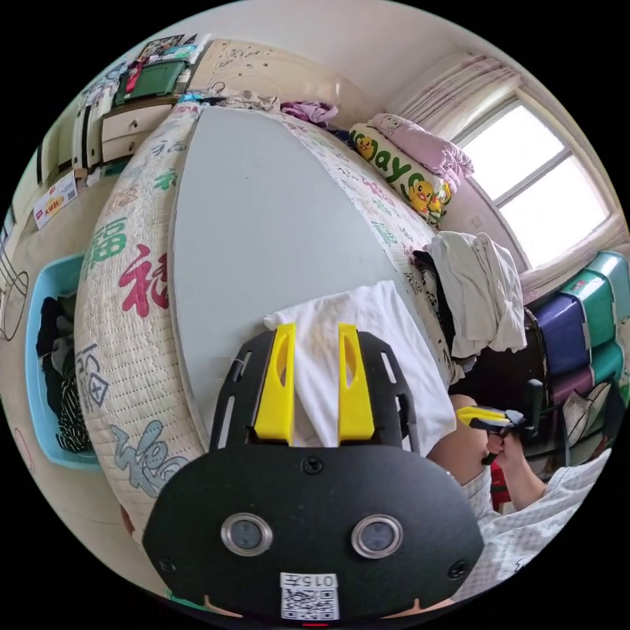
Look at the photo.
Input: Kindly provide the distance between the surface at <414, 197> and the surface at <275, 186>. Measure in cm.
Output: 147.6 cm
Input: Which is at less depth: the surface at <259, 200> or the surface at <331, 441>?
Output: The surface at <331, 441>
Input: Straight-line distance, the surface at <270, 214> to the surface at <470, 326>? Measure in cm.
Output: 73.0 cm
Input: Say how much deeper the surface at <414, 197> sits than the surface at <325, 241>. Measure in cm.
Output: 85.1 cm
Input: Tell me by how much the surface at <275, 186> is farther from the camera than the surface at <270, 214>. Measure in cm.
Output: 5.6 cm
